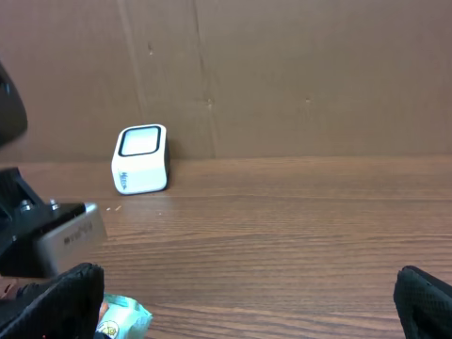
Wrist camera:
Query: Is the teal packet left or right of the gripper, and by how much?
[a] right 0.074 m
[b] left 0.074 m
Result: [b]
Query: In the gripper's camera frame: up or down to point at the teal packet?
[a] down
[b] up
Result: [a]
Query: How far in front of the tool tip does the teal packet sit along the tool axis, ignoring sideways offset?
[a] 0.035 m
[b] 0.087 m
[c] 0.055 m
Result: [c]
